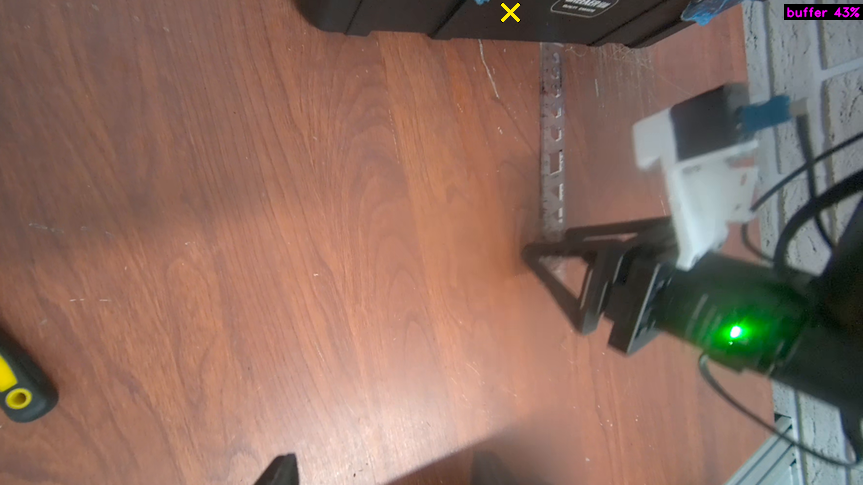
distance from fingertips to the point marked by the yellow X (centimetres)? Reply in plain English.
I'd put it at 27.9 cm.
